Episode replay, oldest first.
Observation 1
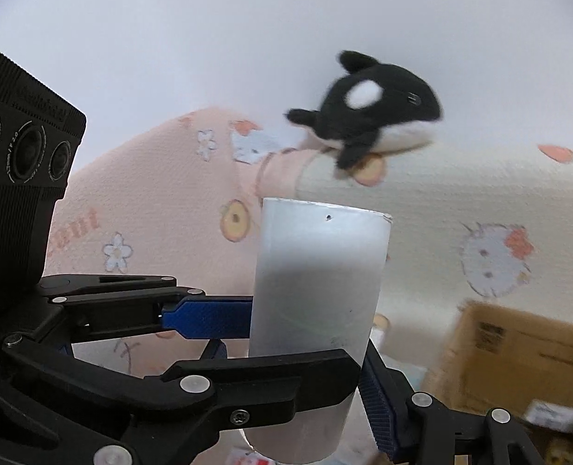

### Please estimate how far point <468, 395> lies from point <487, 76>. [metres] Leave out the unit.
0.398

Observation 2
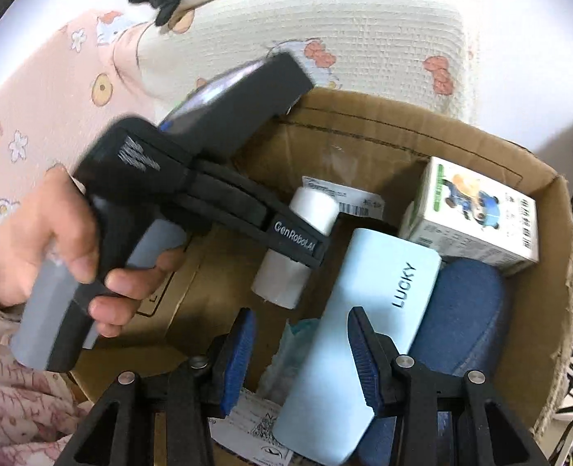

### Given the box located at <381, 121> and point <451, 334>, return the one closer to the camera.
point <451, 334>

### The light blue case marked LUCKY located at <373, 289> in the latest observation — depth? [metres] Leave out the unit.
0.139

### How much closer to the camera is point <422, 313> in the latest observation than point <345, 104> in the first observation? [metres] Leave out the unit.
0.212

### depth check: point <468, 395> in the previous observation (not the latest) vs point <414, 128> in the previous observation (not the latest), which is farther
point <414, 128> in the previous observation (not the latest)

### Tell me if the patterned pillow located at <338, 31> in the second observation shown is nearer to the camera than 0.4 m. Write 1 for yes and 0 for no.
1

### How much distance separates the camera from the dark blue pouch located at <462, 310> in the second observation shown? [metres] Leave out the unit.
0.121

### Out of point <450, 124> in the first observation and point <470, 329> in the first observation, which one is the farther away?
point <450, 124> in the first observation

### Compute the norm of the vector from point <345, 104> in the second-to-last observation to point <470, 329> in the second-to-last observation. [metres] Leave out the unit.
0.297

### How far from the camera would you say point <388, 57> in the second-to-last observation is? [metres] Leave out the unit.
0.343

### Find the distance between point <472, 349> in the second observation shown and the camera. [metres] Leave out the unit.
0.109

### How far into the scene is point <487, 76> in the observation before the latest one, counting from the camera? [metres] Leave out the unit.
0.271

